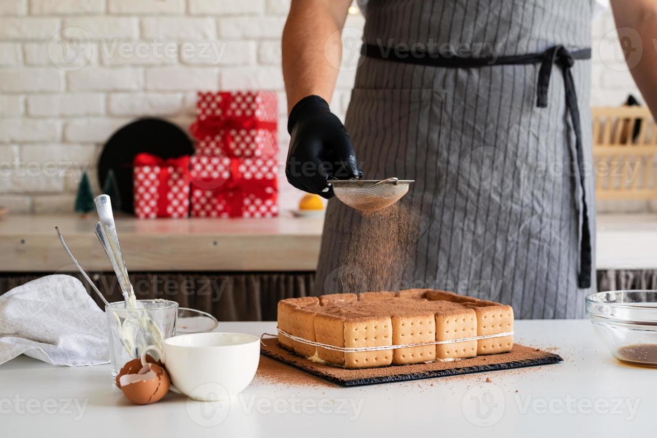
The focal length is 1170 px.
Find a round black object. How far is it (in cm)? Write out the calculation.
Pixel: (137, 144)
Edge pixels: (99, 182), (175, 125)
Size in the image = √((175 − 99)² + (182 − 125)²) = 95 px
Physical size ≈ 27.7 cm
Depth = focal length × physical size ÷ size in the image = 1170 × 27.7 ÷ 95 = 341.1 cm
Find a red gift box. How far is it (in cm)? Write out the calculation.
Pixel: (234, 186)
Edge pixels: (191, 184), (276, 189)
Size in the image = √((276 − 191)² + (189 − 184)²) = 85 px
Physical size ≈ 23.9 cm
Depth = focal length × physical size ÷ size in the image = 1170 × 23.9 ÷ 85 = 329.0 cm
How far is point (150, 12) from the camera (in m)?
3.392
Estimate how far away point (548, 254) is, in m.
2.191
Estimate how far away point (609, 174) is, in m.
3.390
